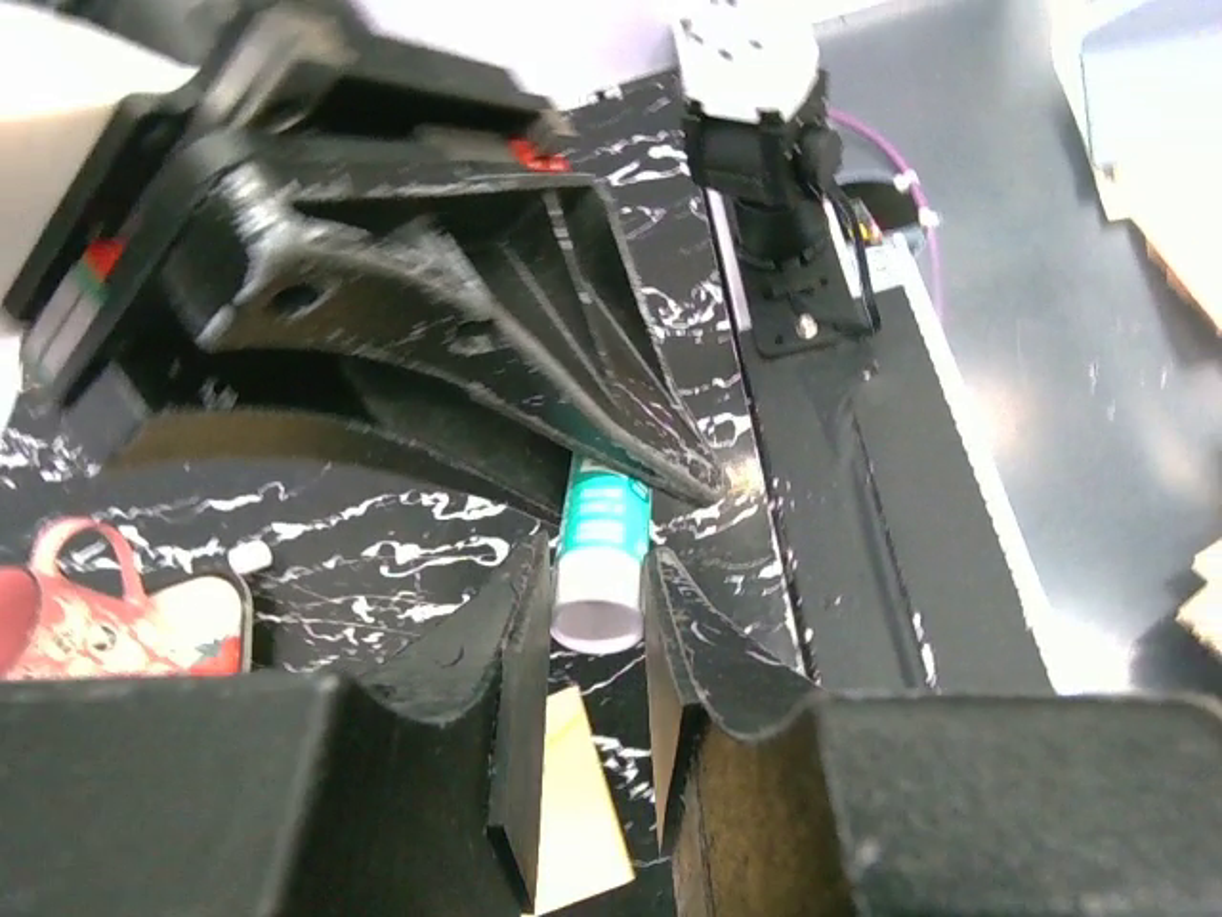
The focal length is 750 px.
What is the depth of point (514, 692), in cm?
8.3
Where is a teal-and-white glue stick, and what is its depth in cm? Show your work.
Position in the image: (604, 530)
Opposite edges: (594, 654), (608, 469)
Size in pixels = sqrt((608 - 594)^2 + (654 - 469)^2) = 186 px
Physical size: about 3.9 cm
Depth = focal length * physical size / size in pixels = 750 * 3.9 / 186 = 15.7 cm
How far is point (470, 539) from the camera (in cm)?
52.0
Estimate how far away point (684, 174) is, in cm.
62.4
